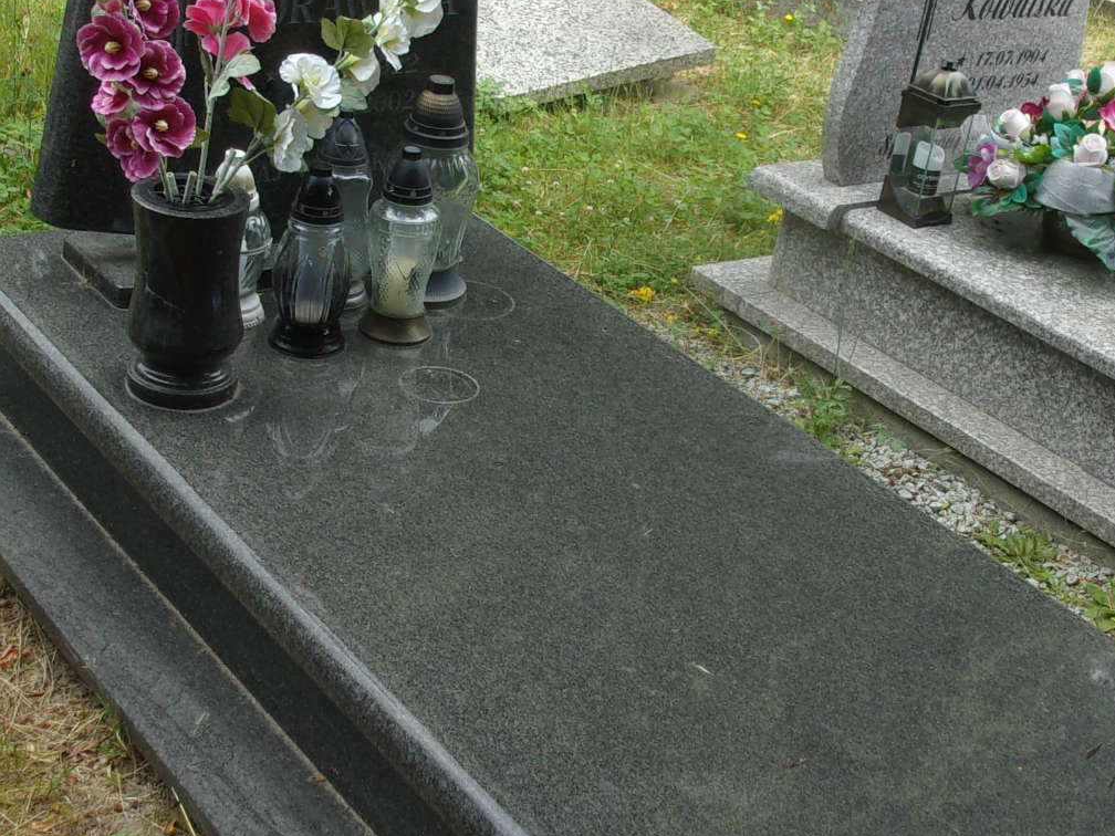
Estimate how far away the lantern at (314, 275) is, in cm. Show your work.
Endpoints: (312, 171), (309, 358)
Physical size ≈ 24.6 cm
Size in pixels = √((312 − 309)² + (358 − 171)²) = 187 px
Focal length ≈ 1830 px
Distance from the camera = focal length × physical size / size in pixels = 1830 × 24.6 / 187 = 240.7 cm
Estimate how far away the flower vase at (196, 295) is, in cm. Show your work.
Endpoints: (190, 204), (181, 410)
Physical size ≈ 25.5 cm
Size in pixels = √((190 − 181)² + (410 − 204)²) = 206 px
Distance from the camera = focal length × physical size / size in pixels = 1830 × 25.5 / 206 = 226.5 cm
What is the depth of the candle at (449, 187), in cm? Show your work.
Endpoints: (430, 75), (458, 301)
Physical size ≈ 33.0 cm
Size in pixels = √((458 − 430)² + (301 − 75)²) = 228 px
Distance from the camera = focal length × physical size / size in pixels = 1830 × 33.0 / 228 = 264.9 cm
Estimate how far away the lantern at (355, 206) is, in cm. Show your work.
Endpoints: (325, 132), (366, 301)
Physical size ≈ 24.6 cm
Size in pixels = √((366 − 325)² + (301 − 132)²) = 174 px
Distance from the camera = focal length × physical size / size in pixels = 1830 × 24.6 / 174 = 258.7 cm
